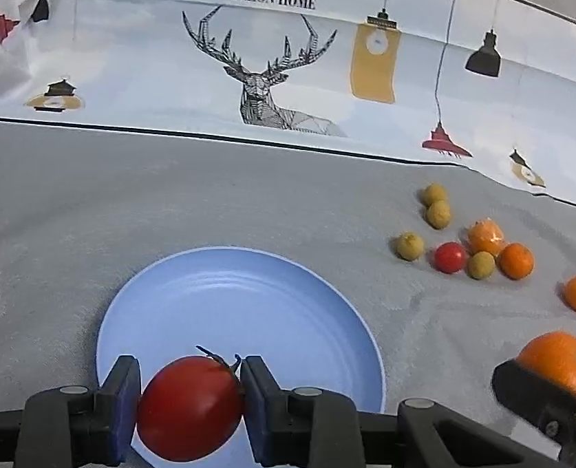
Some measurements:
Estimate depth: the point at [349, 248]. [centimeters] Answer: roughly 46.3 cm
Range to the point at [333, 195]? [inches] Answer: roughly 19.9 in
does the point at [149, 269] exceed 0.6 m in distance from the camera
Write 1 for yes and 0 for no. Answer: 0
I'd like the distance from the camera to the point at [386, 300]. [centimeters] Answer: roughly 43.2 cm
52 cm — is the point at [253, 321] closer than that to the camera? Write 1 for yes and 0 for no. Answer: 1
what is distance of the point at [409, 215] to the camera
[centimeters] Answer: roughly 51.8 cm
